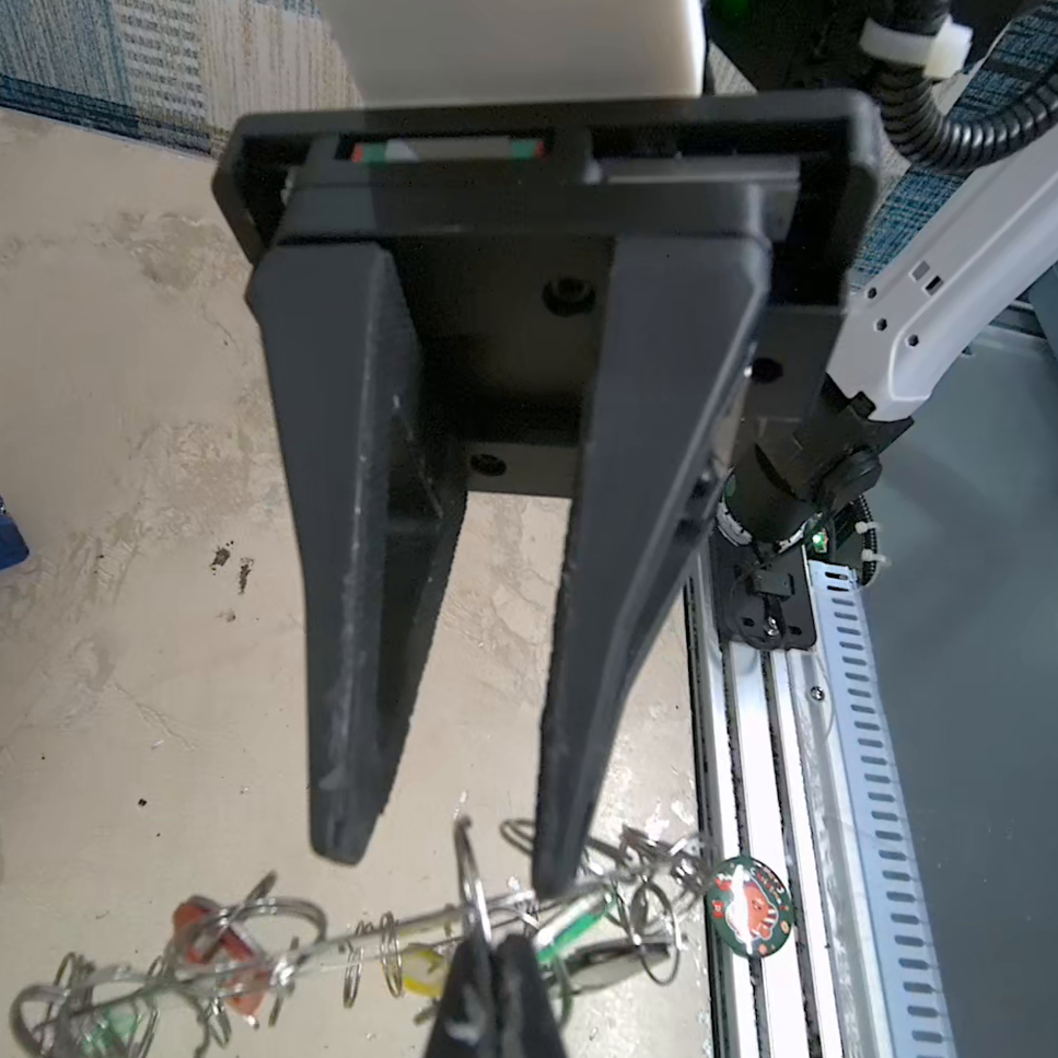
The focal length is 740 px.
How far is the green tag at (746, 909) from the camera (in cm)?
41.3
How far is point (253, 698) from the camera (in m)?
0.420
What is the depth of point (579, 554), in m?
0.094
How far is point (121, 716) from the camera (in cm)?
40.1
